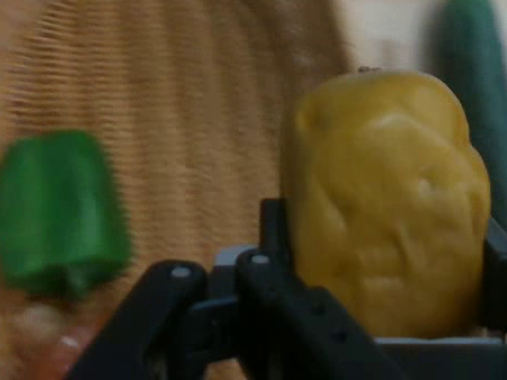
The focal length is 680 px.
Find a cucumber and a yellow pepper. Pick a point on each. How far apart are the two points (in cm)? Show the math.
Cucumber: at (470, 57), depth ≈ 38.6 cm
Yellow pepper: at (385, 181), depth ≈ 14.1 cm
Difference across the image ≈ 10.4 cm
Depth difference = 38.6 − 14.1 = 24.5 cm
Distance = √(difference across the image² + depth difference²) = √(10.4² + 24.5²) = 26.6 cm
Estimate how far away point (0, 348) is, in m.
0.36
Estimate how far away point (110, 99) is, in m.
0.42
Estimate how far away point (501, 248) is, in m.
0.15
